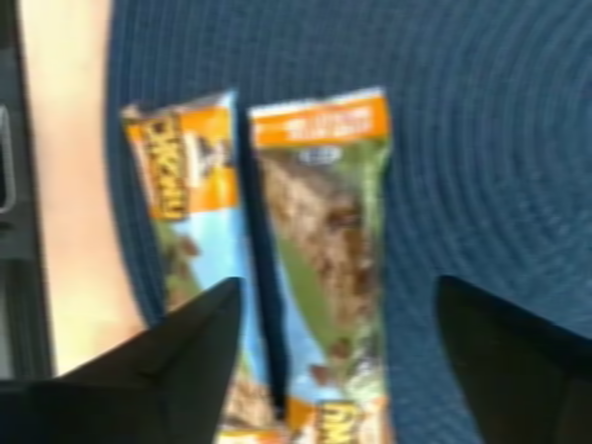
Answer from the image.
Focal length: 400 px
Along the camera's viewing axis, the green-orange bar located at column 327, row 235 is 0.118 metres out.
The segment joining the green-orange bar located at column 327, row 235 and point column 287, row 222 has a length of 0.013 metres.
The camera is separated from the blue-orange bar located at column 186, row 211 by 0.126 metres.
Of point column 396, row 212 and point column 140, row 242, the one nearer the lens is point column 396, row 212.
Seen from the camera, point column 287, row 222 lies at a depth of 0.121 metres.
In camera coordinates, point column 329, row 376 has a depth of 0.121 metres.
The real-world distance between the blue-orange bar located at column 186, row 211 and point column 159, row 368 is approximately 0.072 metres.
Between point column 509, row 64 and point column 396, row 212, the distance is 0.052 metres.
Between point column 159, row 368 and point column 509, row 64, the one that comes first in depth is point column 159, row 368.
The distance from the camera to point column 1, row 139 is 0.141 metres.
